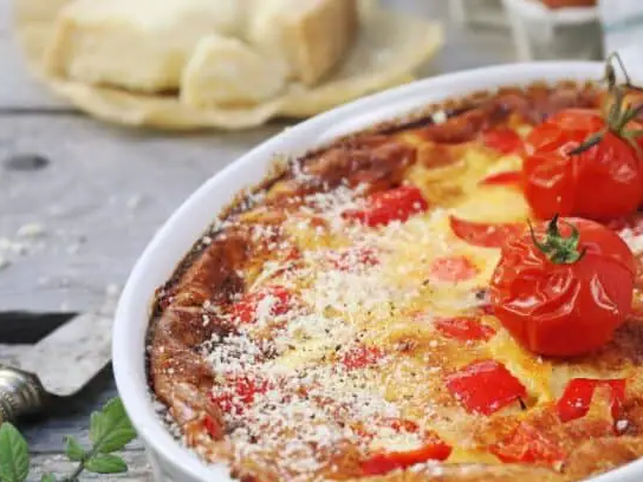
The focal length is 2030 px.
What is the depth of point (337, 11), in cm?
90.0
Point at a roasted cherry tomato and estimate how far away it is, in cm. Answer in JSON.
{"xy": [563, 287], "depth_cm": 60.5}
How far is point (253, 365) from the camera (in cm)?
61.8
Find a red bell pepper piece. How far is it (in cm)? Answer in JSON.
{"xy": [390, 206], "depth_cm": 69.5}
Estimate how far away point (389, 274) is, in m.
0.66
